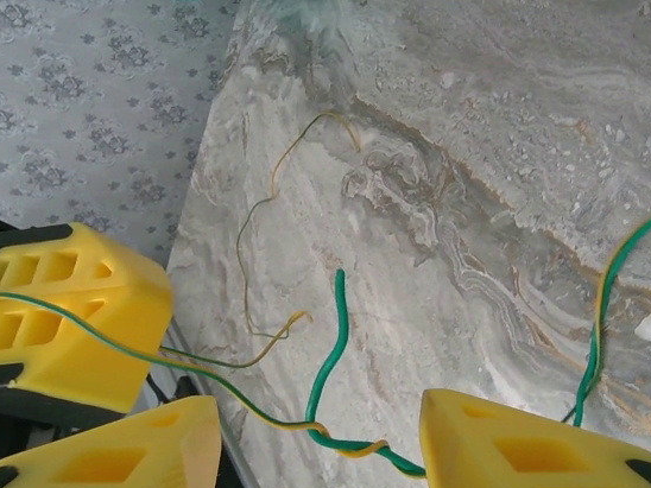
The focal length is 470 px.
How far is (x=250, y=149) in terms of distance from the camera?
0.481 m

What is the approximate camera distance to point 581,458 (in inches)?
2.56

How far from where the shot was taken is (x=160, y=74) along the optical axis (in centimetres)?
59.0

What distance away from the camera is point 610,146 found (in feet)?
0.685

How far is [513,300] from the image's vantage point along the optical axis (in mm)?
238

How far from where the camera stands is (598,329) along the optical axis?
0.674 ft

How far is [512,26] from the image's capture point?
25.3cm

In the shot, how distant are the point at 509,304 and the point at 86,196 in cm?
55.9

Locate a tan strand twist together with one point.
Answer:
[374,447]

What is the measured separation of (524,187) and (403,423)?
0.515ft

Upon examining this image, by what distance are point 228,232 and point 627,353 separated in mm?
387

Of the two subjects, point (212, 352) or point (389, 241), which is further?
point (212, 352)

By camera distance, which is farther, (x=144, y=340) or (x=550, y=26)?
(x=550, y=26)

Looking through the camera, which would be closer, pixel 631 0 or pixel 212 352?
pixel 631 0

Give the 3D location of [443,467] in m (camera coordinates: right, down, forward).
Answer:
(0.020, 0.038, 0.080)

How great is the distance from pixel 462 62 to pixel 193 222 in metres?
0.403

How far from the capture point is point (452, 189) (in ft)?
0.902

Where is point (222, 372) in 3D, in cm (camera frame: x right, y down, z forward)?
(-10.7, 13.3, 48.1)
